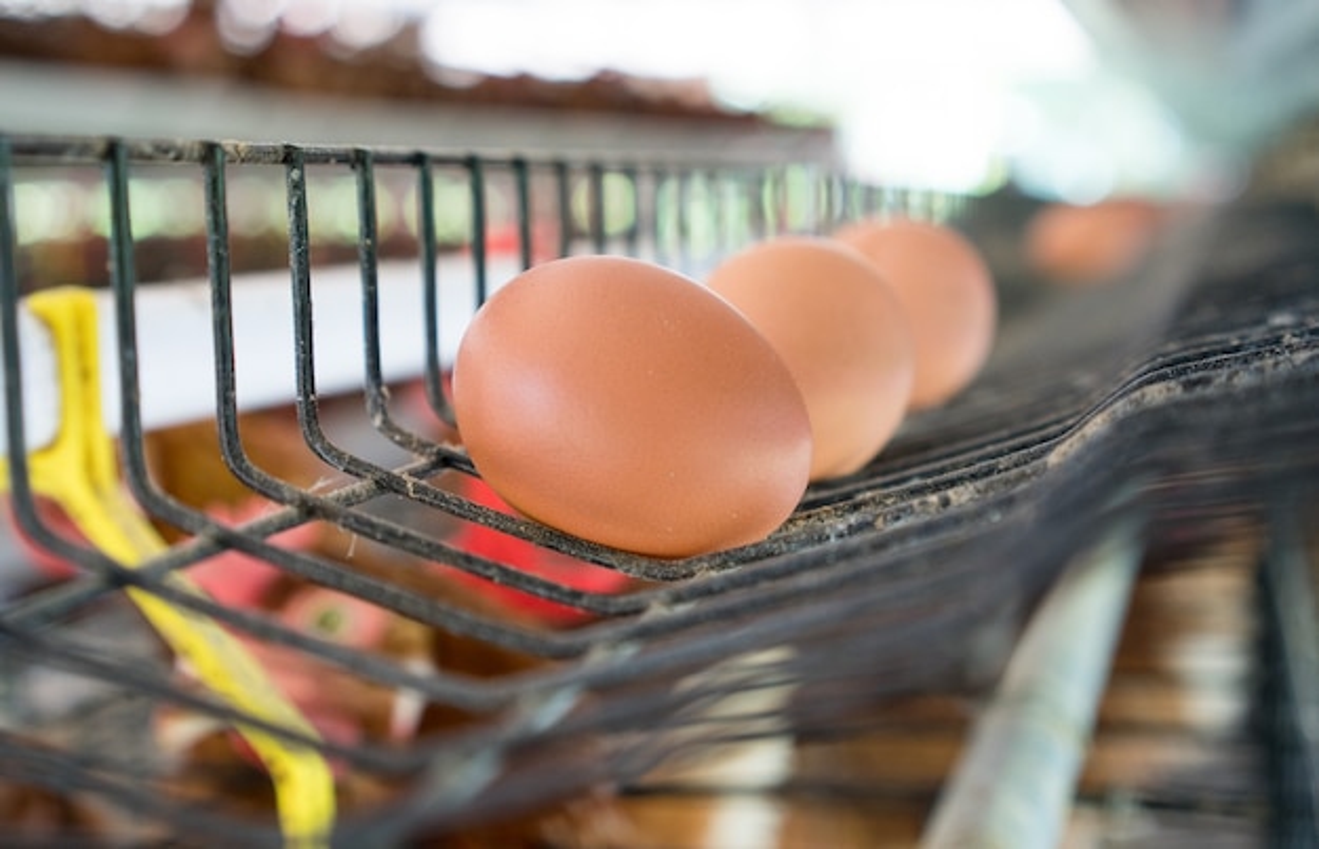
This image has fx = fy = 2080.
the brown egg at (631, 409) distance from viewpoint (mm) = 319
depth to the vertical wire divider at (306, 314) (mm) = 300
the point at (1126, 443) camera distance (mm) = 284
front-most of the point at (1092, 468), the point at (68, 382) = point at (1092, 468)
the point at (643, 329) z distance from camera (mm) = 325
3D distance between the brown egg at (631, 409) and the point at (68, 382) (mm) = 115
